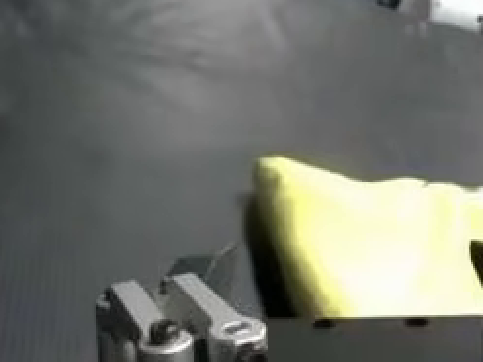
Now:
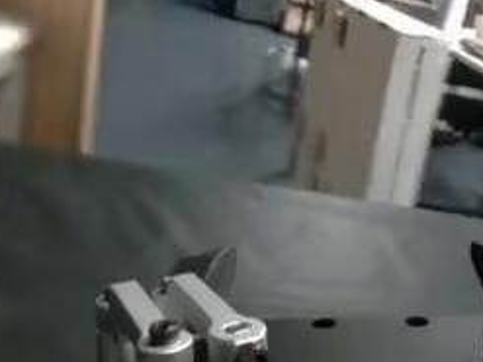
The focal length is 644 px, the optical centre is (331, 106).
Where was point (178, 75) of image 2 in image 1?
out of view
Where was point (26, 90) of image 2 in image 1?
out of view
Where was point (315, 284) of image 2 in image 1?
[175, 33]
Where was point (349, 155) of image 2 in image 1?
out of view
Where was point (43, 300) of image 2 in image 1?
out of view
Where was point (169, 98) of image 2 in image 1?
out of view
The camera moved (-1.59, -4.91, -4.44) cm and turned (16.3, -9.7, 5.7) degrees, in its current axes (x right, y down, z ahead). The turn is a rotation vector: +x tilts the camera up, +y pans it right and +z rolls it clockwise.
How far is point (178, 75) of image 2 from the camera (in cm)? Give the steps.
Same point in image 1: out of view, so can't triangulate
Estimated depth ≈ 392.8 cm
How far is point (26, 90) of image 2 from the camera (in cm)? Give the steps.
Same point in image 1: out of view, so can't triangulate
Estimated depth ≈ 114.3 cm
